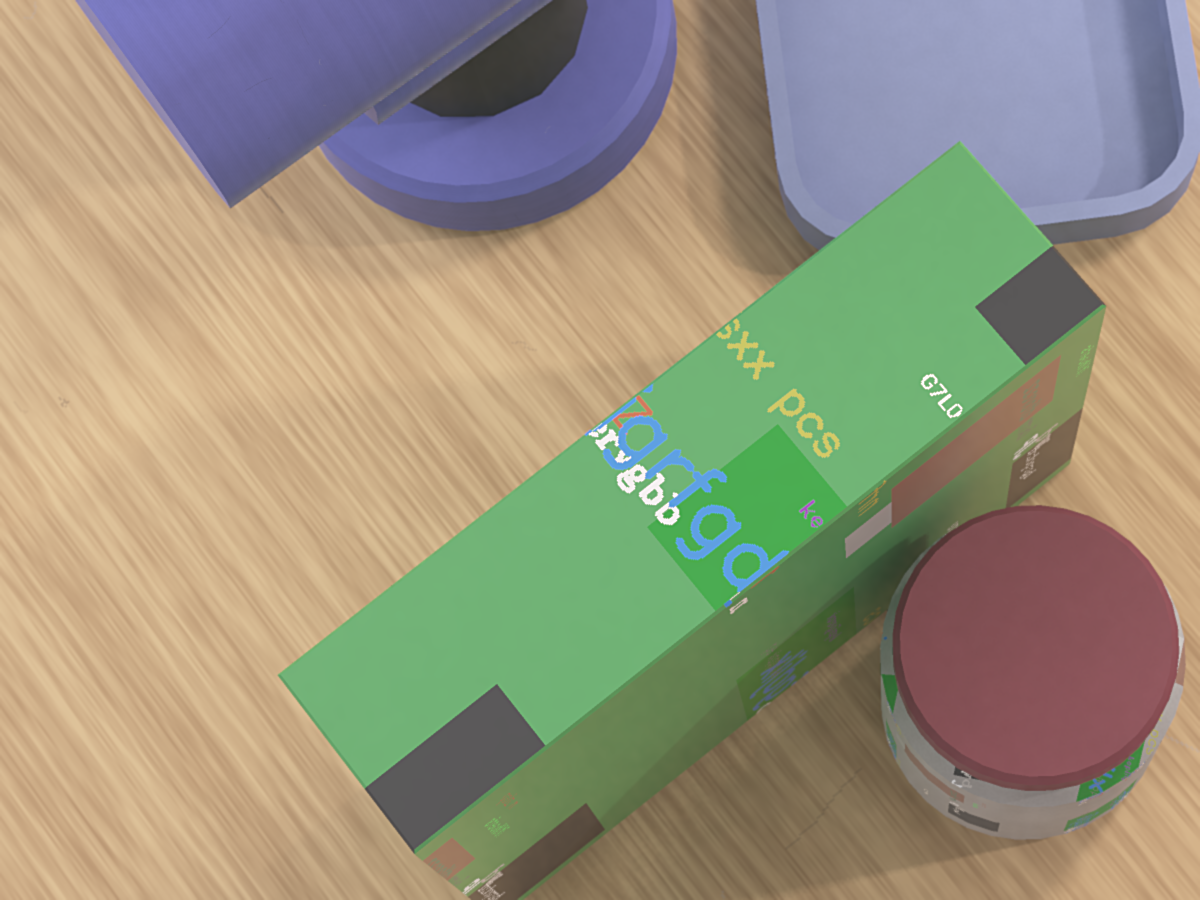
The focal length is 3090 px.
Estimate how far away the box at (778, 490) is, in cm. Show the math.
Actual size: about 21.4 cm
Endpoints: (377, 805), (1068, 263)
Apparent size = sqrt((1068 - 377)^2 + (805 - 263)^2) = 878 px
Distance = focal length * actual size / apparent size = 3090 * 21.4 / 878 = 75.3 cm
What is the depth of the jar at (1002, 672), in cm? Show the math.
Actual size: about 8.0 cm
Endpoints: (881, 672), (1184, 672)
Apparent size = 1184 - 881 = 303 px
Distance = focal length * actual size / apparent size = 3090 * 8.0 / 303 = 81.6 cm
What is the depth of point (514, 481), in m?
0.926
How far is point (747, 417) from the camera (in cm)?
75.7
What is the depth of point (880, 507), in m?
0.773
